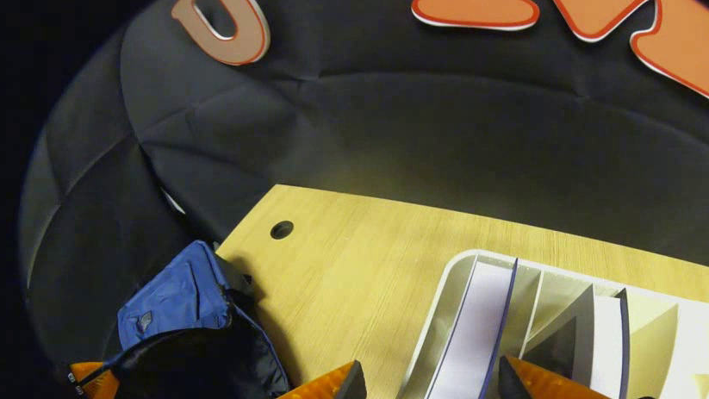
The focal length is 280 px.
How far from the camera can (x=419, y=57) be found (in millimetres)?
284

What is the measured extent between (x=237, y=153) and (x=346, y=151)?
0.31m

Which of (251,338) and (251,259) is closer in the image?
(251,338)

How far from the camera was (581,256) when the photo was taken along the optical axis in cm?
35.7

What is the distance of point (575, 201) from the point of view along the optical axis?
335mm

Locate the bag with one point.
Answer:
(178, 301)

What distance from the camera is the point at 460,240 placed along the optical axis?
1.486 feet

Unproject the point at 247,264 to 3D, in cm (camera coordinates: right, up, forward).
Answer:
(-22.7, -13.8, 53.3)

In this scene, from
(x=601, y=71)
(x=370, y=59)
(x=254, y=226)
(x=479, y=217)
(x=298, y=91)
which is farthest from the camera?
(x=254, y=226)

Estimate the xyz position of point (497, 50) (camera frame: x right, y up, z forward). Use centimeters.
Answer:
(13.3, 19.1, 22.9)

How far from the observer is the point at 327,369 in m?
0.33

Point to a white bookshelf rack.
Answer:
[699, 344]

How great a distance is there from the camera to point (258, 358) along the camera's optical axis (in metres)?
0.32

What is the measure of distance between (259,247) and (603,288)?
583 millimetres

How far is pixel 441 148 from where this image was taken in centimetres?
39.3

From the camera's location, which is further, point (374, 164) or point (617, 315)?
point (374, 164)

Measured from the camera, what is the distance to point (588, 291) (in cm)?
13.2

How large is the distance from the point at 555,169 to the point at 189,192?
2.522 feet

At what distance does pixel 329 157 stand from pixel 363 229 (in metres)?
0.17
